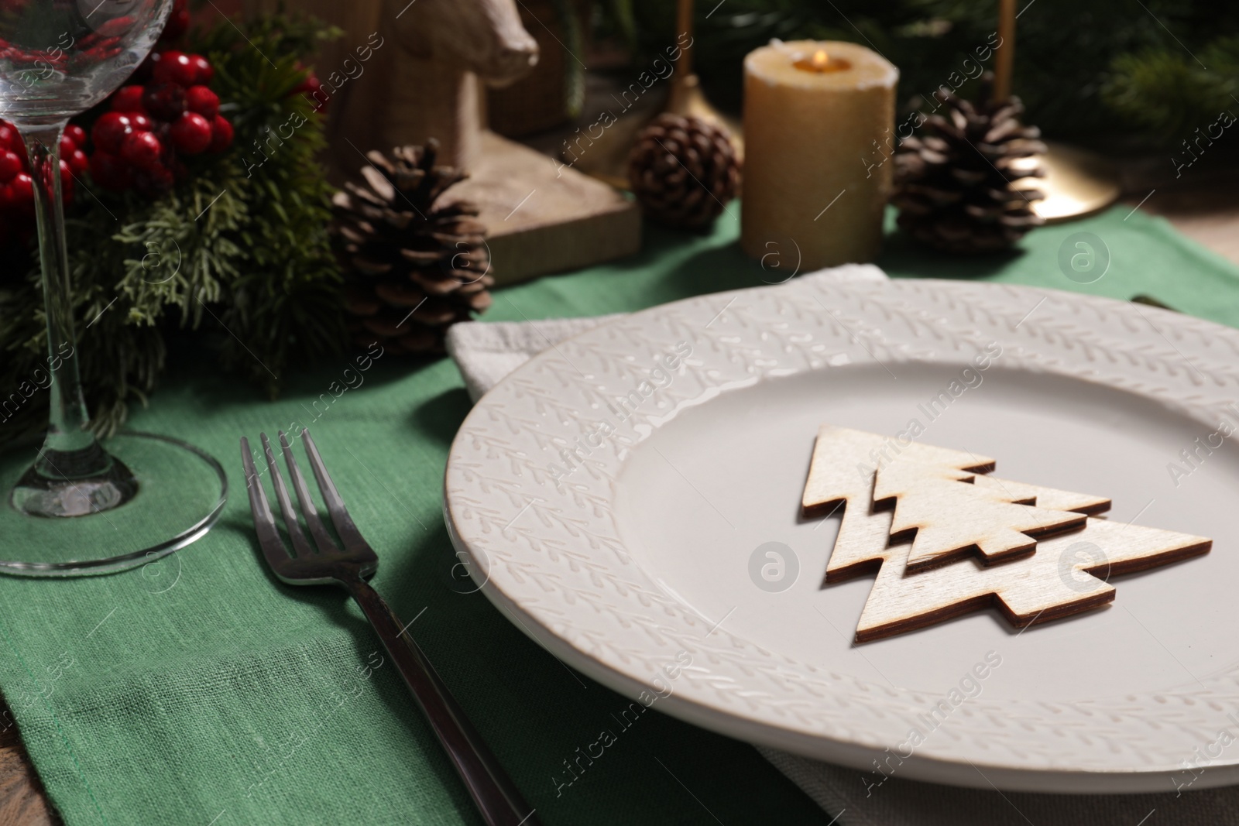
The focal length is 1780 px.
**depth check: the lit pillar candle at pixel (815, 152) vs the glass stem at pixel (60, 316), which is farther
Return JSON.**
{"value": "lit pillar candle"}

**Which is farther out, the wooden block at pixel (544, 213) or the pine cone at pixel (409, 253)? Return JSON.**
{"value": "wooden block"}

**Which is further into the scene, point (1134, 377) or point (976, 553)? Return JSON.**
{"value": "point (1134, 377)"}

